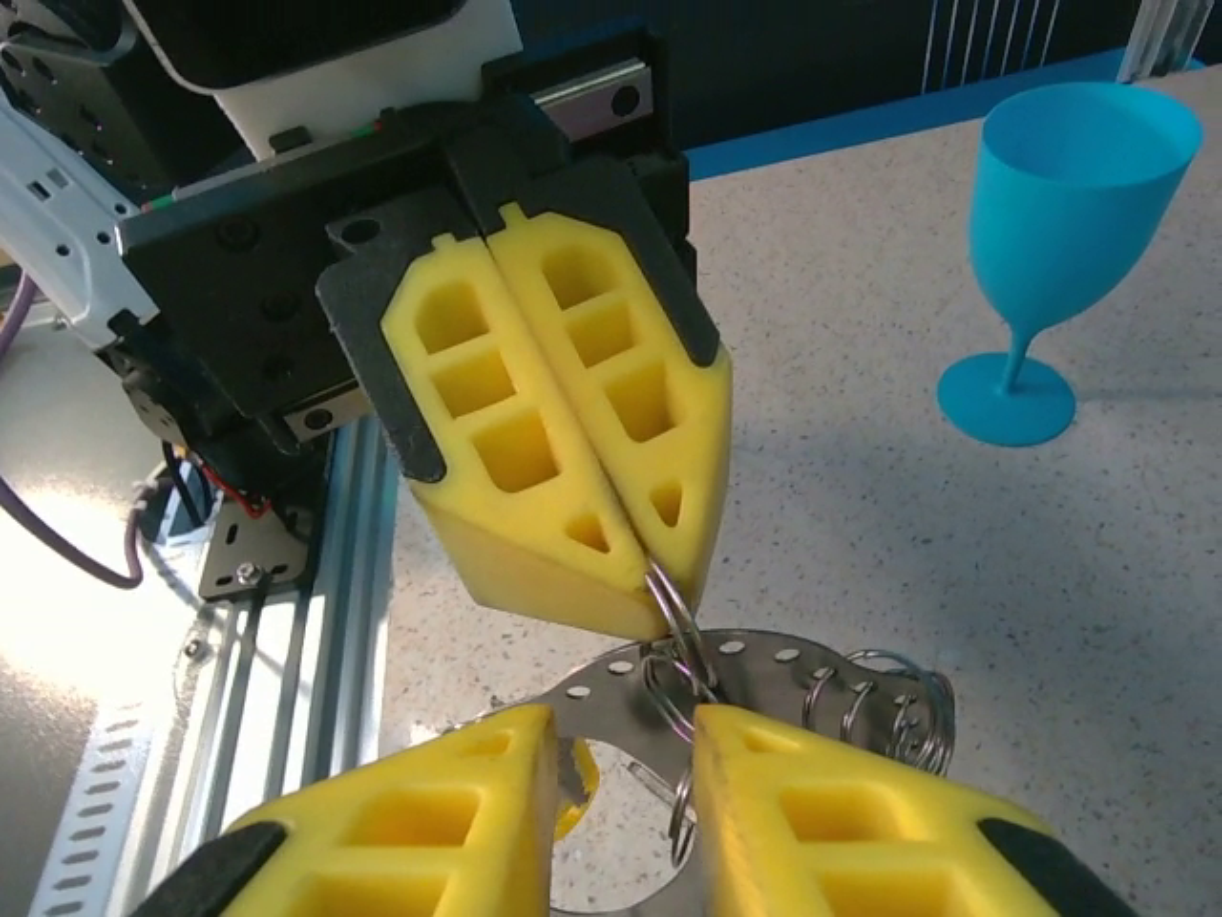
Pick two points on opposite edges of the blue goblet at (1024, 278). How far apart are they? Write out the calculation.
Physical size: about 18.1 cm
Edges: (956, 424), (1115, 85)
Size in pixels = sqrt((1115 - 956)^2 + (424 - 85)^2) = 374 px
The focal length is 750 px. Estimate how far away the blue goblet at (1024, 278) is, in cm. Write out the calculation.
Depth = focal length * physical size / size in pixels = 750 * 18.1 / 374 = 36.3 cm
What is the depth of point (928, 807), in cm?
6.5
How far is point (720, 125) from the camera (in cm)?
69.1
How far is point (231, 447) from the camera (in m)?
0.432
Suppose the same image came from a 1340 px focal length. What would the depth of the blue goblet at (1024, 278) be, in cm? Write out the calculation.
Depth = focal length * physical size / size in pixels = 1340 * 18.1 / 374 = 64.9 cm
